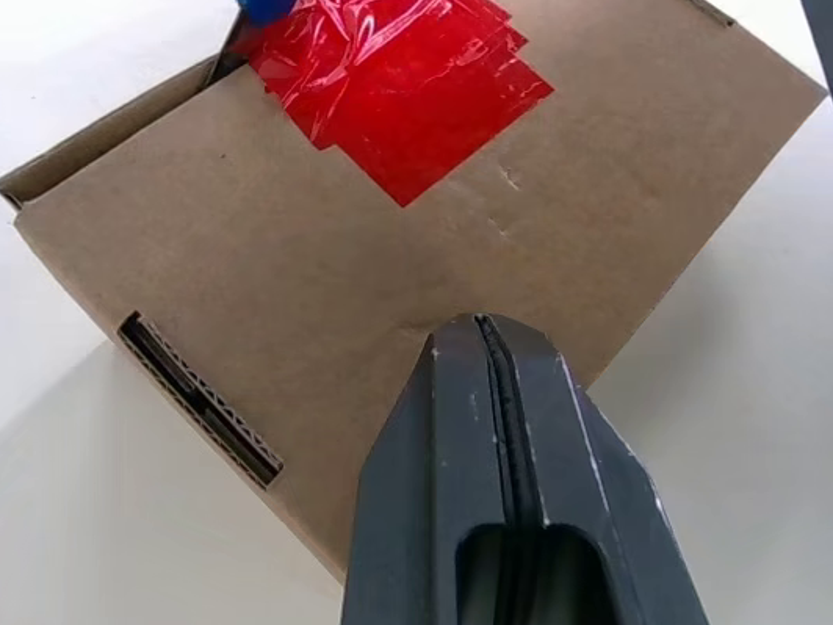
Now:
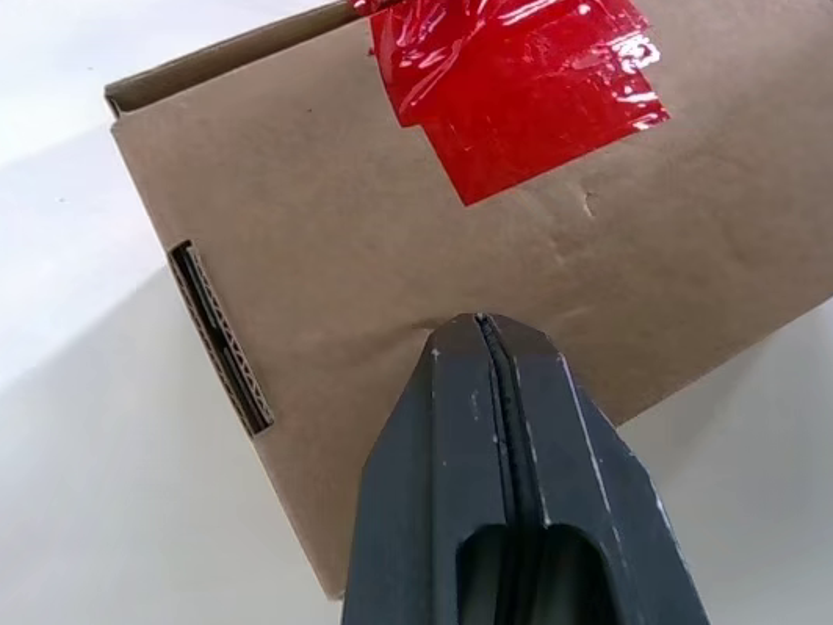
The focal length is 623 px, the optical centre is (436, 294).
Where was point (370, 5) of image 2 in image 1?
moved
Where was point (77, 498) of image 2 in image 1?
[24, 558]
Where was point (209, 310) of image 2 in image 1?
moved
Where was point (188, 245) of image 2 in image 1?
moved
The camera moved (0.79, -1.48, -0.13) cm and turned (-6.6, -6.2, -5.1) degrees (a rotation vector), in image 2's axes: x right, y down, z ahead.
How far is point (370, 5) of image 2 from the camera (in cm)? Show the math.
Same point in image 1: it moved, so can't triangulate
Depth ≈ 11.4 cm
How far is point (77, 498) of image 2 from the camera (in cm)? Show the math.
Same point in image 1: (24, 558)
Lens distortion: small
Corrected for the turn = (24, 558) rotated by (6.6, 6.2, 5.1) degrees = (111, 433)
Shift in y = 433 − 498 = -65 px
Pixels from centre = 433 − 294 = 139 px
Depth = (focal length × move down − pixels from centre × move ahead) / shift = (623 × (-1.48) − 139 × (-0.13)) / (-65) = (-922.04 − (-18.07)) / (-65) = -903.97 / (-65) = 13.9 cm
